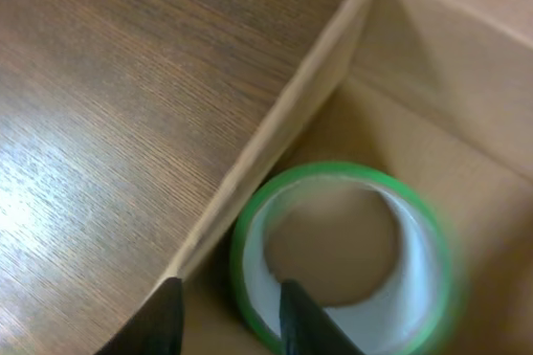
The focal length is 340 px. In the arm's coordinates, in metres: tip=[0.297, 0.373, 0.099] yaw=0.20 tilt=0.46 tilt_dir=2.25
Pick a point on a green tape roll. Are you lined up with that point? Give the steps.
Green tape roll: at (397, 325)
Where the gripper would land: (274, 224)
Error right in the picture ≈ 0.057 m
Error up in the picture ≈ -0.033 m
Picture right, in the arm's axes = (cos(yaw), sin(yaw)) = (cos(0.20), sin(0.20)) = (0.980, 0.199)
Picture up, in the arm's axes = (-sin(yaw), cos(yaw)) = (-0.199, 0.980)
Move = error right · picture right + error up · picture up = 0.057 · (0.980, 0.199) + (-0.033) · (-0.199, 0.980) = (0.062, -0.021) m
New position = tip + move = (0.297, 0.373) + (0.062, -0.021) = (0.359, 0.352) m
Distance to move = √(0.062² + (-0.021)²) = 0.065 m
Lined up (within 0.02 m)? 0.065 ≥ 0.02, so no
